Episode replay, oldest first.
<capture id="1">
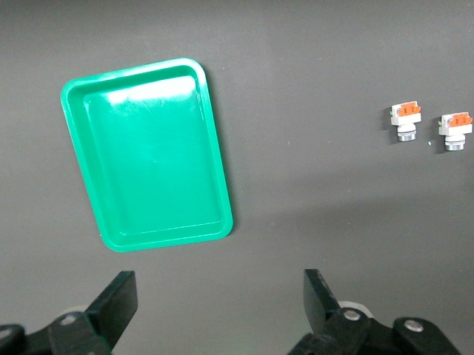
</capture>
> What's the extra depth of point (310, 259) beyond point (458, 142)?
About 0.093m
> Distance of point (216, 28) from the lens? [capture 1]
About 0.490m
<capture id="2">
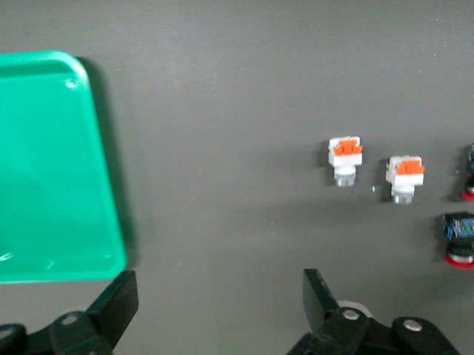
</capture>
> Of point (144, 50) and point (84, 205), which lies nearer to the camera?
Point (144, 50)
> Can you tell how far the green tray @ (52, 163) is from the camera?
About 0.422m
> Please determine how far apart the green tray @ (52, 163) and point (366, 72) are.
About 0.458m
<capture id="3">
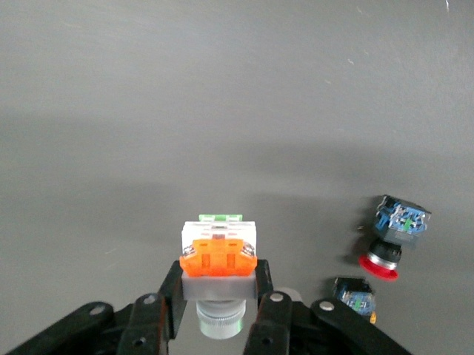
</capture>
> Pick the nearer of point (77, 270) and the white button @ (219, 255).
The white button @ (219, 255)
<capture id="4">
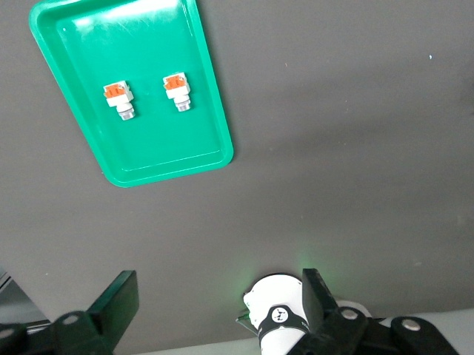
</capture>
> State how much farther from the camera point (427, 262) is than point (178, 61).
About 0.229m
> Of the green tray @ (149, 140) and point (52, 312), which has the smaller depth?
The green tray @ (149, 140)
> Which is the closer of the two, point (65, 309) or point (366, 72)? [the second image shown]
Point (366, 72)
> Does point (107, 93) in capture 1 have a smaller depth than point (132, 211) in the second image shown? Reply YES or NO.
NO
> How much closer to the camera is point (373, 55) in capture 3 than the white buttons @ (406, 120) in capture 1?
0.234m
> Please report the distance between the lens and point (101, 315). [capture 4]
About 0.115m
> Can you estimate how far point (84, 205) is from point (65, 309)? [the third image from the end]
About 0.210m
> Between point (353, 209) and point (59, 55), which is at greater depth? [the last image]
Point (353, 209)
